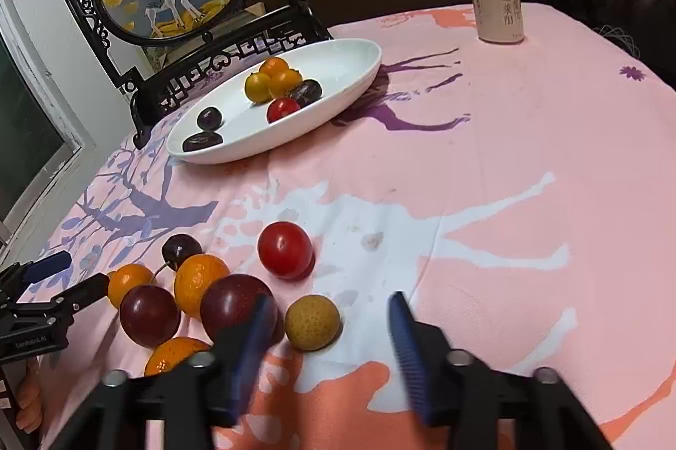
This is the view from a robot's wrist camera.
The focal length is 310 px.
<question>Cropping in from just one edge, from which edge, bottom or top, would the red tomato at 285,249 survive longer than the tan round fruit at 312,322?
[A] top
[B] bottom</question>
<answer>B</answer>
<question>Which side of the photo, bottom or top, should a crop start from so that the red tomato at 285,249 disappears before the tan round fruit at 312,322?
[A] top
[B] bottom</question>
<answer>A</answer>
